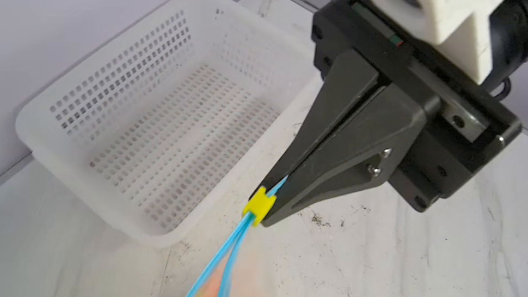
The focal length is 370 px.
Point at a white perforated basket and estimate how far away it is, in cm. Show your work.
Pixel: (145, 126)
Opposite edges: (80, 198), (247, 9)
Apparent span = √((247 − 80)² + (198 − 9)²) = 252 px
Physical span ≈ 35.2 cm
Distance = focal length × physical span / apparent span = 370 × 35.2 / 252 = 51.7 cm
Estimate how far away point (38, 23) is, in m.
0.48
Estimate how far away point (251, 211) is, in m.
0.16
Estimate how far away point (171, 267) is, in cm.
47.8
